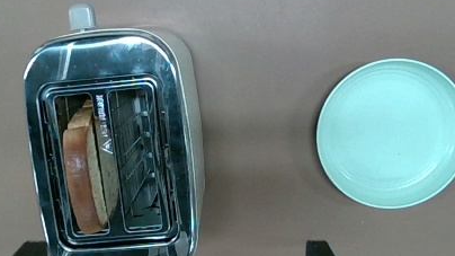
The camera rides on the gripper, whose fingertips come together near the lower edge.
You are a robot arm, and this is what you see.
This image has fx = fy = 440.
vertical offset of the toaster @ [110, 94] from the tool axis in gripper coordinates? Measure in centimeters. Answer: 3.2 centimetres up
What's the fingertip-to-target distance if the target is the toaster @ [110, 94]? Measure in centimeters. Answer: 26.3 centimetres
